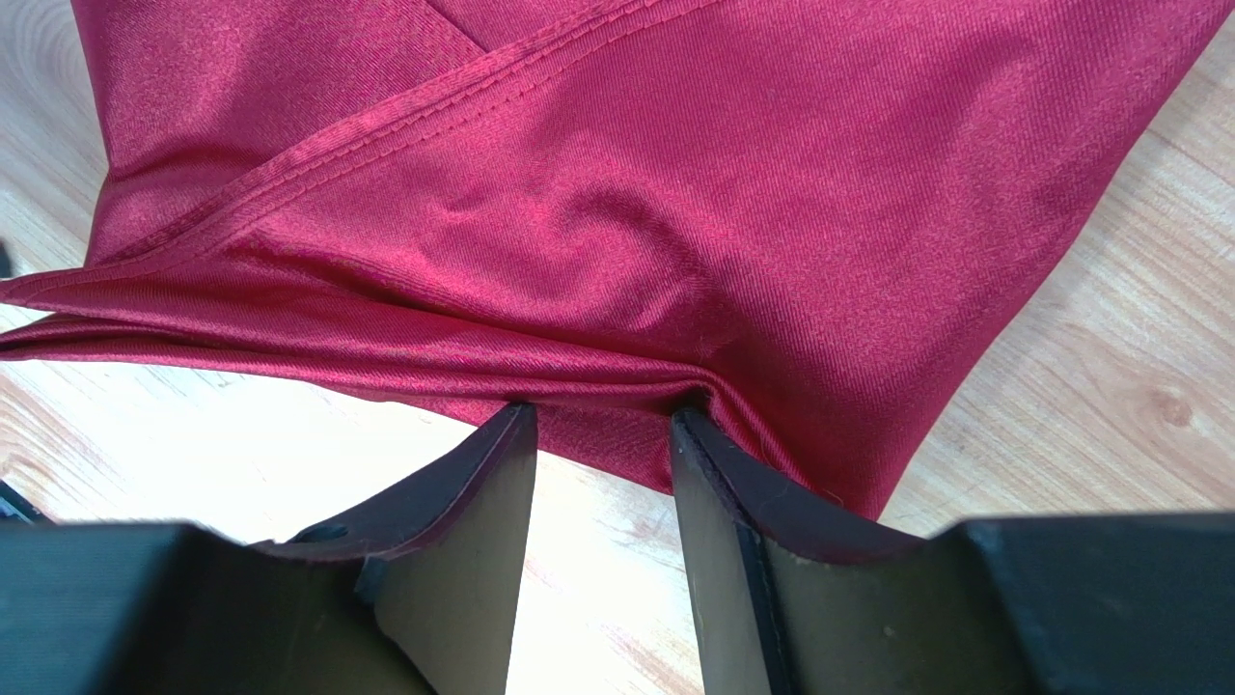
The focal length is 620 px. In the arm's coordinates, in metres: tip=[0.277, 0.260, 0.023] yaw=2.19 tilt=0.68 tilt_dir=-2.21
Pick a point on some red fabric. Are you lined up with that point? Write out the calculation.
Red fabric: at (619, 210)
Spot straight below the gripper: (610, 413)
Error right in the image ~ 0.003 m
Error up in the image ~ 0.048 m
Image right, in the arm's axes = (cos(yaw), sin(yaw)) = (cos(2.19), sin(2.19)) = (-0.580, 0.814)
Image up, in the arm's axes = (-sin(yaw), cos(yaw)) = (-0.814, -0.580)
Move = error right * image right + error up * image up = 0.003 * (-0.580, 0.814) + 0.048 * (-0.814, -0.580) = (-0.041, -0.025) m
New position = tip + move = (0.277, 0.260) + (-0.041, -0.025) = (0.236, 0.235) m
Distance to move = sqrt((-0.041)**2 + (-0.025)**2) = 0.048 m
Lined up (within 0.02 m)? 0.048 >= 0.02, so no
